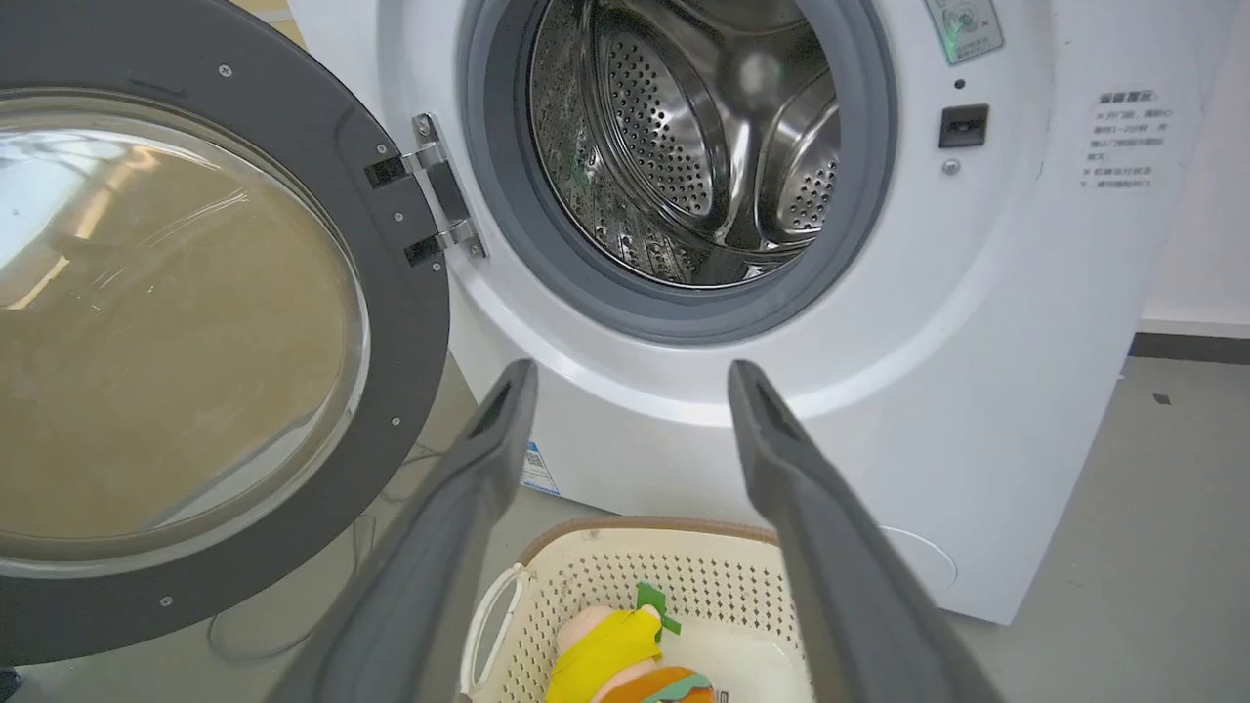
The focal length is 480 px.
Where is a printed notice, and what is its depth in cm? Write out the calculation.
Position in the image: (1130, 120)
Edges: (1114, 192), (1137, 91)
Span in pixels = sqrt((1137 - 1114)^2 + (192 - 91)^2) = 104 px
True span ≈ 4.6 cm
Distance from the camera = focal length * true span / span in pixels = 480 * 4.6 / 104 = 21.2 cm
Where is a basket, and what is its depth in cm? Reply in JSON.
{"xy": [709, 562], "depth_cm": 47.7}
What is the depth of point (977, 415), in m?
0.326
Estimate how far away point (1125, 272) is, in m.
0.240
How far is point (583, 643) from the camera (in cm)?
46.3
